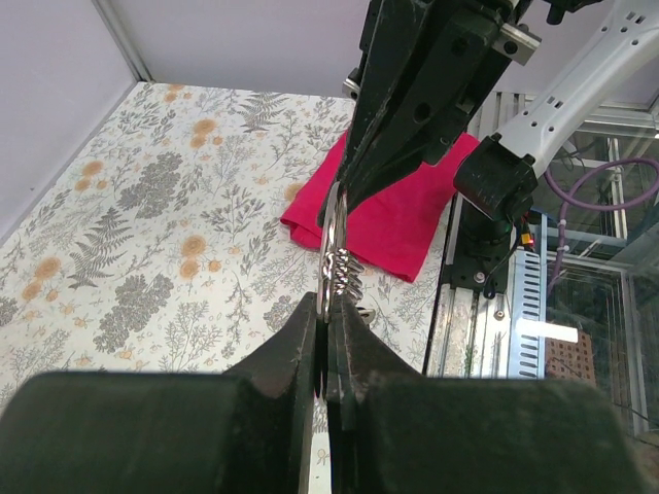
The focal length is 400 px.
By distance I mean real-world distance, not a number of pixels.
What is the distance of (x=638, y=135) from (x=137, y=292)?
0.838 metres

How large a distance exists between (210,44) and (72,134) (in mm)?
329

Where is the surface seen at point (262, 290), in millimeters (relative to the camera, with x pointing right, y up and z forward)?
(-98, -54, 560)

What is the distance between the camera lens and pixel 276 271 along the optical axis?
22.62 inches

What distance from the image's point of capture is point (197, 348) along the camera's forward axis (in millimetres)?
524

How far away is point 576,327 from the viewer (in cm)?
48.3

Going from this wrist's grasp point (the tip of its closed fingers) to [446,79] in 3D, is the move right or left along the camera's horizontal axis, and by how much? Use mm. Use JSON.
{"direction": "right", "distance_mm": 54}

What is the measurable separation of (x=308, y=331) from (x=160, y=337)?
1.643 ft

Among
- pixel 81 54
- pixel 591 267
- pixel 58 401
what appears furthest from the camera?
pixel 81 54

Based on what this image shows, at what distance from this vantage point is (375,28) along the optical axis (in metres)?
0.177

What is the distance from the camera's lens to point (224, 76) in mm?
866

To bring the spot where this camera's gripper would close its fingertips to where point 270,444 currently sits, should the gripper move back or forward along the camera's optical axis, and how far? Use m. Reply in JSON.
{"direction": "back", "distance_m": 0.100}

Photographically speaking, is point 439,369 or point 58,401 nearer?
point 58,401

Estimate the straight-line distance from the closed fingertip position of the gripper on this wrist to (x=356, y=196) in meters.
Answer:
0.084

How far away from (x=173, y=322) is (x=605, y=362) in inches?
21.39

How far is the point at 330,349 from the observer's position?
9.5 cm

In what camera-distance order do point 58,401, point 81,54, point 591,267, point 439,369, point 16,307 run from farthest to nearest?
point 81,54
point 16,307
point 591,267
point 439,369
point 58,401

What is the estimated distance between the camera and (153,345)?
533mm

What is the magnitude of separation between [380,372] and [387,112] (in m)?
0.150

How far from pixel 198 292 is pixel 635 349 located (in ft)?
1.833

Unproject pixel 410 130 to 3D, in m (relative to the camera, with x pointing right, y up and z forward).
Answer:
(0.038, 0.059, 0.194)

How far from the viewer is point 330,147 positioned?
0.698m

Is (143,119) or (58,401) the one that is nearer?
(58,401)

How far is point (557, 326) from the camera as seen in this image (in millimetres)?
486

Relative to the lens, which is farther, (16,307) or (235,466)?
(16,307)

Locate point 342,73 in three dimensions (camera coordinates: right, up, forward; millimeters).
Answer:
(20, 352, 785)

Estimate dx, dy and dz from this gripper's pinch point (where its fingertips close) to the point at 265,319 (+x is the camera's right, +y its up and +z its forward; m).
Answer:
(-0.086, -0.071, 0.386)
